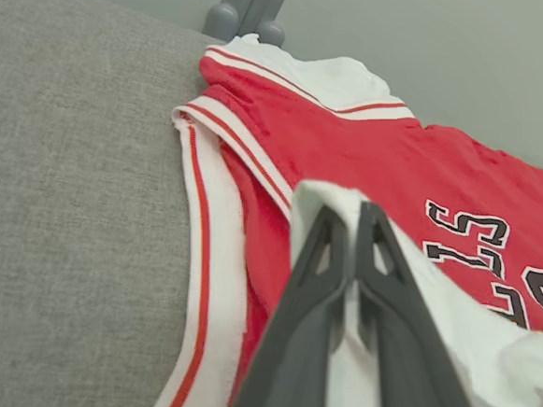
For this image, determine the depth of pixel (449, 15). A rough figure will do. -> Approximately 62 centimetres.
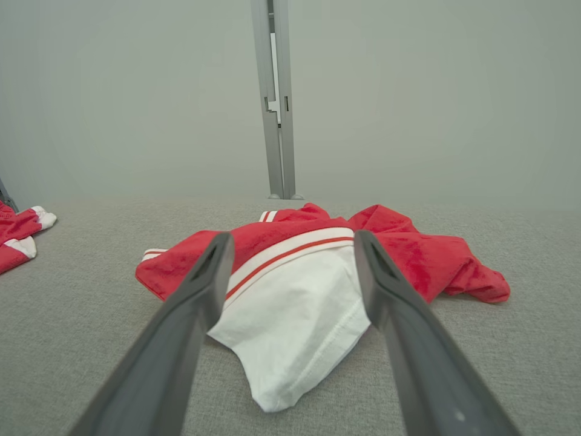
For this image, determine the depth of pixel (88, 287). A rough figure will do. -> Approximately 32 centimetres.
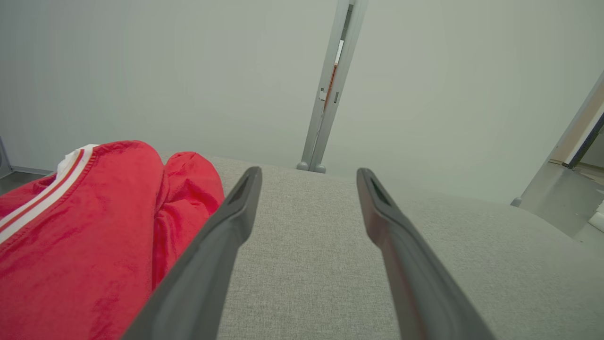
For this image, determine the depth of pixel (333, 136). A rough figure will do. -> Approximately 80 centimetres.
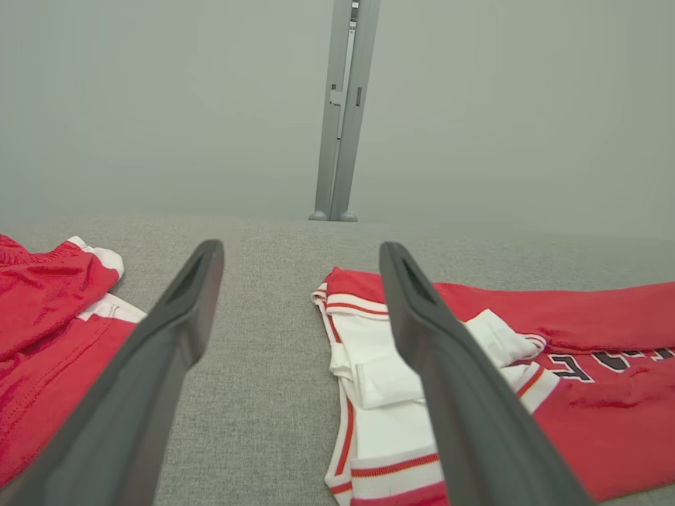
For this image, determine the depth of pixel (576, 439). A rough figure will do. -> Approximately 25 centimetres.
